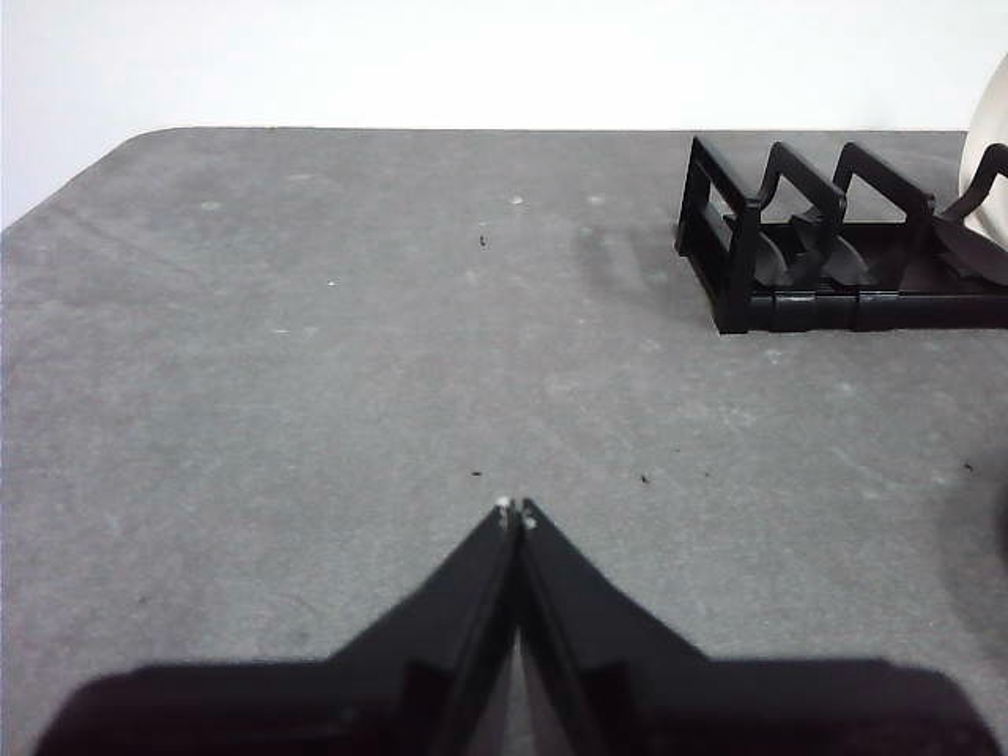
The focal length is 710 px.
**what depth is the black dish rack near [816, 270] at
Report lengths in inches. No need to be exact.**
Roughly 16 inches.

